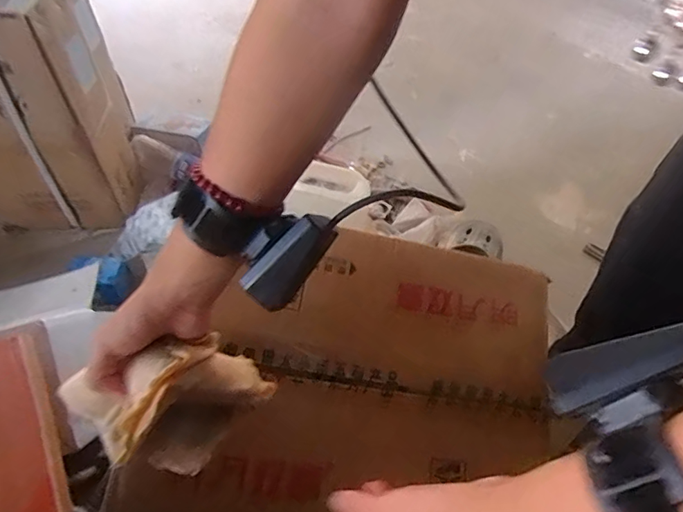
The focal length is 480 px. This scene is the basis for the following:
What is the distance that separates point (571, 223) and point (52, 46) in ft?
3.225

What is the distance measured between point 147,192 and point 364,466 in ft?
2.681

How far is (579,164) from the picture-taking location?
4.210ft

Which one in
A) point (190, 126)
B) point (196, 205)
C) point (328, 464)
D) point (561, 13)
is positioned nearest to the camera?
point (196, 205)

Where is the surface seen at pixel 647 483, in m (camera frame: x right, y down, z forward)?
(0.110, 0.082, 0.169)

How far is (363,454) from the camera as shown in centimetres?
46.6

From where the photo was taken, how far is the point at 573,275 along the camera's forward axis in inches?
36.32

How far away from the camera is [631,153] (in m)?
1.260

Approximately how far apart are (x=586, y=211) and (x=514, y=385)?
65.0cm

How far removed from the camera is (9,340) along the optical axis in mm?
448

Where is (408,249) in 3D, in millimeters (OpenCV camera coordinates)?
(75, -7, 527)

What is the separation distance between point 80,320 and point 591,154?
1259 millimetres

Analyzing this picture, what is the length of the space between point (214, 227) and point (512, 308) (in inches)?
13.96

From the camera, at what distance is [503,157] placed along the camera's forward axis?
1200 mm

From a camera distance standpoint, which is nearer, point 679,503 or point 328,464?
point 679,503

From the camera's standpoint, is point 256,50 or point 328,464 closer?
point 256,50

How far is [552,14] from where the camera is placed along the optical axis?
165.3 cm

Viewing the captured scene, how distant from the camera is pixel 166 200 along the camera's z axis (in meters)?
0.905

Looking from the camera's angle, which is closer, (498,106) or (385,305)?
(385,305)

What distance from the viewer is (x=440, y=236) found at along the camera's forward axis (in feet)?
2.794

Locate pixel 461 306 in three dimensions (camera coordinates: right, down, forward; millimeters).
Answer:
(130, 55, 515)

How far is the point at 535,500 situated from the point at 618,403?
0.057m

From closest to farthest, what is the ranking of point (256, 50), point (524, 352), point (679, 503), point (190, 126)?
point (679, 503) → point (256, 50) → point (524, 352) → point (190, 126)
